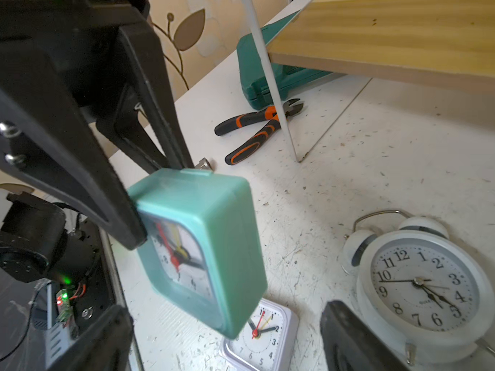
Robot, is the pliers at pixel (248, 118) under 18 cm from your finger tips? No
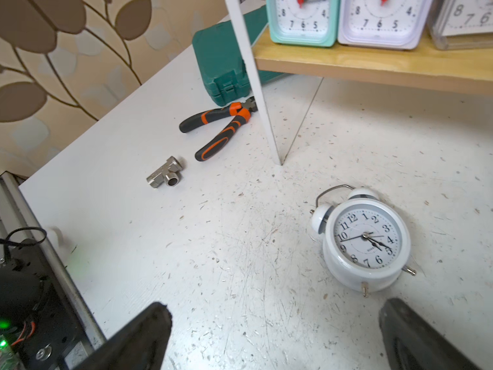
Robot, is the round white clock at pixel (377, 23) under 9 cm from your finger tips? No
